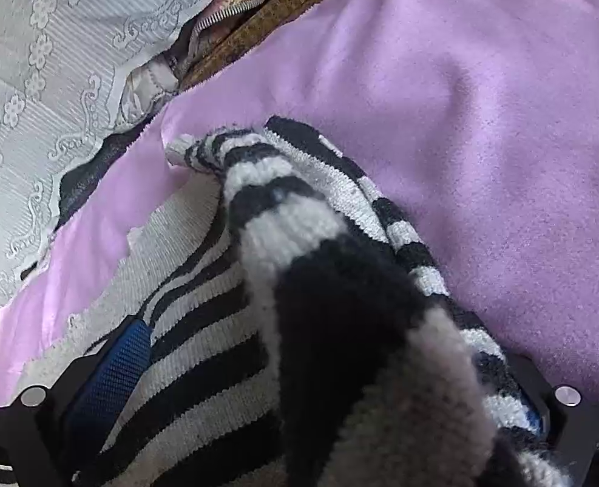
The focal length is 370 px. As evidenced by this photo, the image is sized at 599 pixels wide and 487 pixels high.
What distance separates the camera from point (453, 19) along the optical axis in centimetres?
13.4

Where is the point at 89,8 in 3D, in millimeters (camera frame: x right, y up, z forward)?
(-260, 280, 339)

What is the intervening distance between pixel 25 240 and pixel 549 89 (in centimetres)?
72.9

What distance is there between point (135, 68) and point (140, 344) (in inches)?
16.97

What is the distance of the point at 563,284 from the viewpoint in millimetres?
80

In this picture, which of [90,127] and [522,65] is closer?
[522,65]

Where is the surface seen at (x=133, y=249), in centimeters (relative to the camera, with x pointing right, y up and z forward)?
(-10.9, -0.6, 23.0)

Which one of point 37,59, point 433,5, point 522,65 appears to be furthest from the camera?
point 37,59

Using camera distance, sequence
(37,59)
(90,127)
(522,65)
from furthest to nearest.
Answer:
(90,127)
(37,59)
(522,65)

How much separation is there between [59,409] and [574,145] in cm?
15.6

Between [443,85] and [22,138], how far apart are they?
589 mm

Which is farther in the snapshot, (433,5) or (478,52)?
(433,5)

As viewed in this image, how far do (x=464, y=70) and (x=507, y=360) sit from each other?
10.7 centimetres

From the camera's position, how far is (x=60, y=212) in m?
0.545

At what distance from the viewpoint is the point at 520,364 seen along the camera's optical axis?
0.256 feet

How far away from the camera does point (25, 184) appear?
0.496 m

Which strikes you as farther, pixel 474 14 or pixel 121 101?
pixel 121 101

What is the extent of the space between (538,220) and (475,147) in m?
0.035

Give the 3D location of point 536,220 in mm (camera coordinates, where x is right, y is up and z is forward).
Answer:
(68, 5, 92)

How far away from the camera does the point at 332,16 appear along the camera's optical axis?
0.190 metres

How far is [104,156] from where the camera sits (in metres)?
0.503

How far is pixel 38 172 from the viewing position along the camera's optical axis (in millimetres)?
491

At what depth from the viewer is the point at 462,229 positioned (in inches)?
4.20
